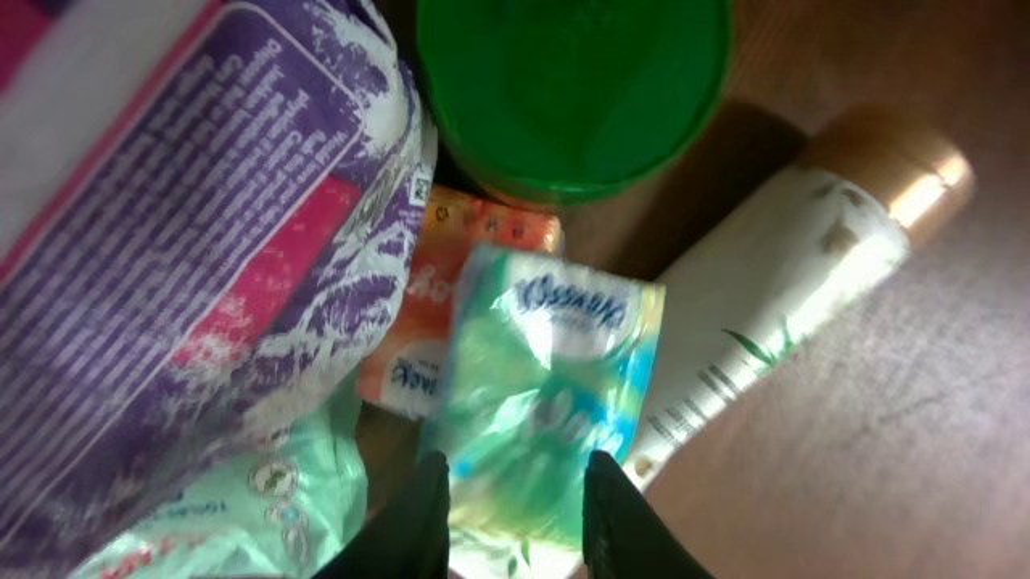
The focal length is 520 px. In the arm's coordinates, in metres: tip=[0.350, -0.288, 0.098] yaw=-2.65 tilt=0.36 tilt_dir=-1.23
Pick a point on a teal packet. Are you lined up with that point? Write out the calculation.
Teal packet: at (556, 320)
Spot straight below the gripper: (502, 419)
Offset right in the image ≈ 0.013 m
Offset up in the image ≈ 0.024 m
Image right, in the arm's axes = (cos(yaw), sin(yaw)) = (cos(-2.65), sin(-2.65)) = (-0.882, -0.472)
Image up, in the arm's axes = (-sin(yaw), cos(yaw)) = (0.472, -0.882)
Move = offset right · image right + offset up · image up = 0.013 · (-0.882, -0.472) + 0.024 · (0.472, -0.882) = (0.000, -0.027) m
Goal = tip + move = (0.350, -0.288) + (0.000, -0.027) = (0.350, -0.315) m
Distance to move = √(0.000² + (-0.027)²) = 0.027 m
Lined up (within 0.02 m)? 0.027 ≥ 0.02, so no
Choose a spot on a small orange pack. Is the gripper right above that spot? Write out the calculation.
Small orange pack: at (467, 219)
Spot straight below the gripper: (502, 419)
Offset right in the image ≈ -0.009 m
Offset up in the image ≈ 0.050 m
Image right, in the arm's axes = (cos(yaw), sin(yaw)) = (cos(-2.65), sin(-2.65)) = (-0.882, -0.472)
Image up, in the arm's axes = (-sin(yaw), cos(yaw)) = (0.472, -0.882)
Move = offset right · image right + offset up · image up = -0.009 · (-0.882, -0.472) + 0.050 · (0.472, -0.882) = (0.032, -0.040) m
Goal = tip + move = (0.350, -0.288) + (0.032, -0.040) = (0.382, -0.328) m
Distance to move = √(0.032² + (-0.040)²) = 0.051 m
Lined up (within 0.02 m)? 0.051 ≥ 0.02, so no
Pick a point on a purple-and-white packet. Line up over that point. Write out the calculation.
Purple-and-white packet: at (219, 134)
Spot straight below the gripper: (502, 419)
Offset right in the image ≈ -0.037 m
Offset up in the image ≈ 0.055 m
Image right, in the arm's axes = (cos(yaw), sin(yaw)) = (cos(-2.65), sin(-2.65)) = (-0.882, -0.472)
Image up, in the arm's axes = (-sin(yaw), cos(yaw)) = (0.472, -0.882)
Move = offset right · image right + offset up · image up = -0.037 · (-0.882, -0.472) + 0.055 · (0.472, -0.882) = (0.059, -0.031) m
Goal = tip + move = (0.350, -0.288) + (0.059, -0.031) = (0.409, -0.319) m
Distance to move = √(0.059² + (-0.031)²) = 0.067 m
Lined up to begin with (within 0.02 m)? 0.067 ≥ 0.02, so no
